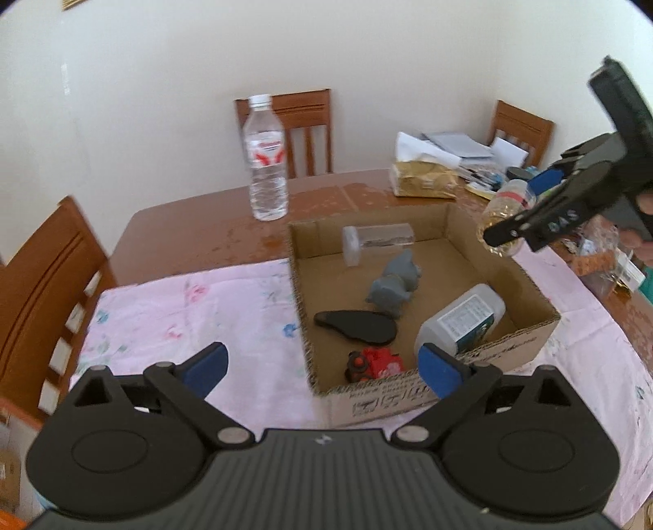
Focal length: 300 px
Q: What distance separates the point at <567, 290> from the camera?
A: About 358 mm
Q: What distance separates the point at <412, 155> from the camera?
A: About 549 mm
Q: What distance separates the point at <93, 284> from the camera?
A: About 445 mm
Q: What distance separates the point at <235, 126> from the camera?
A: About 1110 mm
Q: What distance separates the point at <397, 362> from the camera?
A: About 258 mm
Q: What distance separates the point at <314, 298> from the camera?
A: About 361 mm
